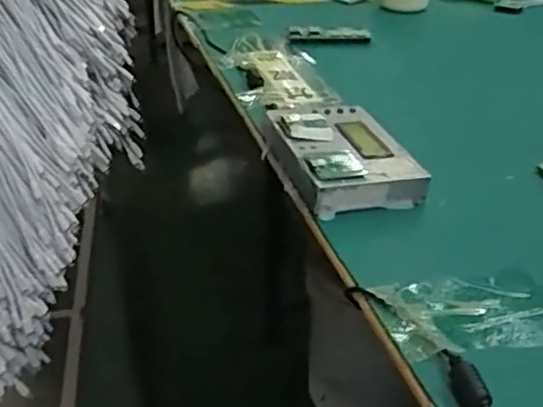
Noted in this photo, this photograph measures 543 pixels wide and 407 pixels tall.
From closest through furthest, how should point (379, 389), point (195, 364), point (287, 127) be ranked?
point (287, 127)
point (379, 389)
point (195, 364)

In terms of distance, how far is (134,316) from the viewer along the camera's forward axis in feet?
4.883

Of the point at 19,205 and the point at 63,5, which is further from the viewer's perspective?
the point at 63,5

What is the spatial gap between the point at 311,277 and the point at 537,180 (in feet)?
1.819

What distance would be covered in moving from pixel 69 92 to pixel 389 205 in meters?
0.403

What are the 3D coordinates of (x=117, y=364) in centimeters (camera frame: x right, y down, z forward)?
(-36.1, 37.7, 142.3)

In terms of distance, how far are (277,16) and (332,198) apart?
52.8 centimetres

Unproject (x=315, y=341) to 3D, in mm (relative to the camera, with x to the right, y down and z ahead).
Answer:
(79, 247, 1085)

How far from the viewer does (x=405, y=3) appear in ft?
3.139

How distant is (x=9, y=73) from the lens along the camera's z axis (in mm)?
607

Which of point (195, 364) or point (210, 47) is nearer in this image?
point (210, 47)

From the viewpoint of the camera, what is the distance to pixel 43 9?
0.700m

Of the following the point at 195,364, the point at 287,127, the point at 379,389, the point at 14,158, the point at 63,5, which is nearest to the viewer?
the point at 287,127

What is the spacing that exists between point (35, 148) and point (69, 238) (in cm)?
10.0

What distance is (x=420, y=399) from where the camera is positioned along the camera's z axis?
323mm

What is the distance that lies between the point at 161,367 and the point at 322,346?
1.596ft

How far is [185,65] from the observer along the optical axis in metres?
2.137

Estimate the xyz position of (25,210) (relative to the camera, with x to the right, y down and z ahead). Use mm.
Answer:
(-243, 7, 603)

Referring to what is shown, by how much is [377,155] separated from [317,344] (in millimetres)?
662

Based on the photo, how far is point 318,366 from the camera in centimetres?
112.6

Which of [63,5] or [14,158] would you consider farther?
[63,5]

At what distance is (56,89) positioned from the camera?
2.173ft

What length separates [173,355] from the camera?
4.561ft
